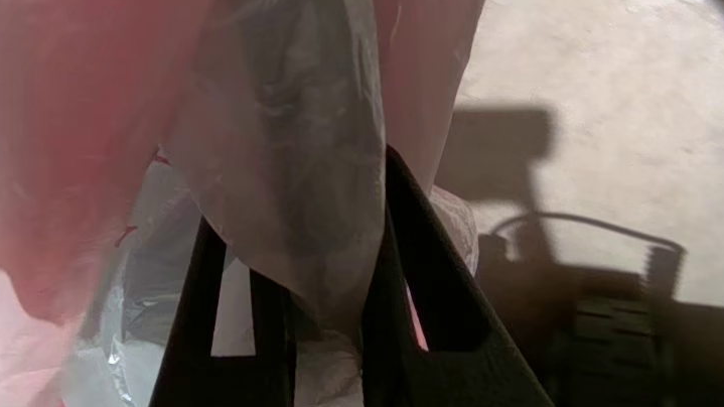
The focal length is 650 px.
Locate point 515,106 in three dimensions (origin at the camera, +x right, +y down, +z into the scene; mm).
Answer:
(102, -67, 461)

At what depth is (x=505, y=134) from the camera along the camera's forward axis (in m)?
0.48

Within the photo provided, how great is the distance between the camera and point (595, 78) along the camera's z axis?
0.43 m

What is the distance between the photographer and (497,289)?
579 mm

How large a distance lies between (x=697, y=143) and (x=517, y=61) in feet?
0.40

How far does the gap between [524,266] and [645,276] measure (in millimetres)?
86

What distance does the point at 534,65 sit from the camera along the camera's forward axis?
440 mm

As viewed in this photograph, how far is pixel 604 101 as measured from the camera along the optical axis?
44.2cm

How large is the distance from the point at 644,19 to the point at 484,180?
0.515 feet

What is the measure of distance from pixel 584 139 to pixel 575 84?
43 millimetres

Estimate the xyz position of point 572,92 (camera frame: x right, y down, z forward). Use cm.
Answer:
(13.4, -7.3, 44.3)

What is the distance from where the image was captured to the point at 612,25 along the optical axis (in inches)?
16.15

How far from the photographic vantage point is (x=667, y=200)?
47.6 centimetres

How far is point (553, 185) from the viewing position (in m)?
0.49

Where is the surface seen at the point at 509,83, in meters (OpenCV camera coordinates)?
(0.096, -0.081, 0.452)

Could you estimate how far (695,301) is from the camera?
1.736 ft
